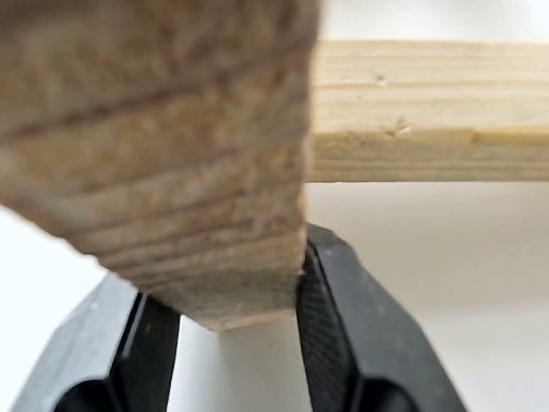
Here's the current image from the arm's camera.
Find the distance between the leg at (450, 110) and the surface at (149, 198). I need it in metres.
0.071 metres

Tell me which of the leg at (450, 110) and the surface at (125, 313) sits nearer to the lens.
The surface at (125, 313)

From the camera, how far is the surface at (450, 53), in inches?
3.4 inches

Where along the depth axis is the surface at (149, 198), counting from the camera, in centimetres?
4.7 centimetres

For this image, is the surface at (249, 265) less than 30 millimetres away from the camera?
No

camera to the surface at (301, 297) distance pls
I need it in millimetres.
76 millimetres

